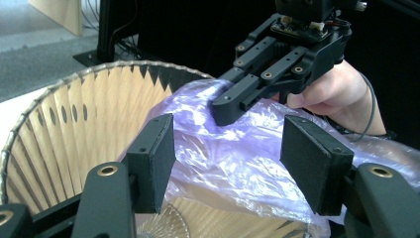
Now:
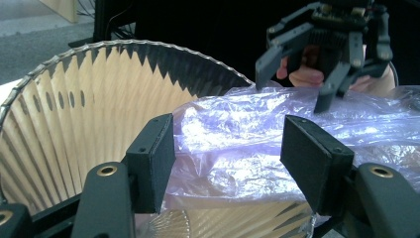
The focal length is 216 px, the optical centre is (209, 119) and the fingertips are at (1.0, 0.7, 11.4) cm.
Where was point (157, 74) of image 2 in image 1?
[157, 88]
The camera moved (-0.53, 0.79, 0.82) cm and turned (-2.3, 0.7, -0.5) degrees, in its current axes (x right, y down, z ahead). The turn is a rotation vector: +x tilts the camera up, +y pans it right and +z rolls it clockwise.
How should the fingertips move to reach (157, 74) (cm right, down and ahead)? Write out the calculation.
In image 1: (157, 88)
Lens distortion: small
Corrected for the turn = (157, 88) rotated by (2.3, -0.7, 0.5) degrees = (154, 79)
Disparity in y = 79 − 74 = 5 px, too small to triangulate
Depth ≈ 22.7 cm
Right of the camera = (x − centre x) × depth ÷ focal length = (157 − 209) × 22.7 ÷ 216 = -5.5 cm
Down from the camera = (y − centre y) × depth ÷ focal length = (74 − 119) × 22.7 ÷ 216 = -4.7 cm
From the fingertips = (right, down, depth) − fingertips = (-5.5, -4.7, 22.7) − (1.0, 0.7, 11.4) = (-6.5, -5.4, 11.3) cm
Would closing now pinch that exact spot? no
